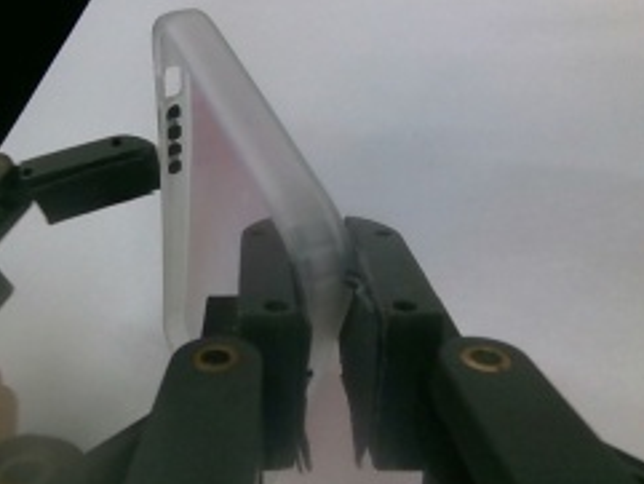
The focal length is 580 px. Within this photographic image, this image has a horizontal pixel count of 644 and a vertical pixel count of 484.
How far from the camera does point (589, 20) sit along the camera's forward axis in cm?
22.3

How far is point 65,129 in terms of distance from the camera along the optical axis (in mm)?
413

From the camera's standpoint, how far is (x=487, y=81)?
0.773ft

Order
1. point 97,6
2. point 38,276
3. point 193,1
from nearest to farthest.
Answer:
1. point 38,276
2. point 193,1
3. point 97,6

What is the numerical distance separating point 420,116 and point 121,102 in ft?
0.747

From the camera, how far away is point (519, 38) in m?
0.236

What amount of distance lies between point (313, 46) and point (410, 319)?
0.252 metres

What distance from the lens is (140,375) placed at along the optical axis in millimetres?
272

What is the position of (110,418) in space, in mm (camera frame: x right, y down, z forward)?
(-102, 85, 272)

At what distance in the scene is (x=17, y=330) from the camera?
344 mm

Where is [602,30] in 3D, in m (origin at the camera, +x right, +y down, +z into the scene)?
(0.101, -0.077, 0.219)

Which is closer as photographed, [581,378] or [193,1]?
[581,378]

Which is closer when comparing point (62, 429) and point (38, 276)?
point (62, 429)

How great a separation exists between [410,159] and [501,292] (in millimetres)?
69

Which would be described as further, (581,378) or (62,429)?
(62,429)

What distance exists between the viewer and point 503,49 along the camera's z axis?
0.780ft

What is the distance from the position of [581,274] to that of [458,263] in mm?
40

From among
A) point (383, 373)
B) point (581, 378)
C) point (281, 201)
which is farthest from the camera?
point (581, 378)

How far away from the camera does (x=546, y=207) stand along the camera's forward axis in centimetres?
20.3

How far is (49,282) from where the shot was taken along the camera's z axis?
34.6cm

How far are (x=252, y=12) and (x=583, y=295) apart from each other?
0.250 metres

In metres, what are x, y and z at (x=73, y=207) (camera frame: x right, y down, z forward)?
(-0.079, -0.011, 0.178)

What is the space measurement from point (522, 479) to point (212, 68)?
0.294 feet
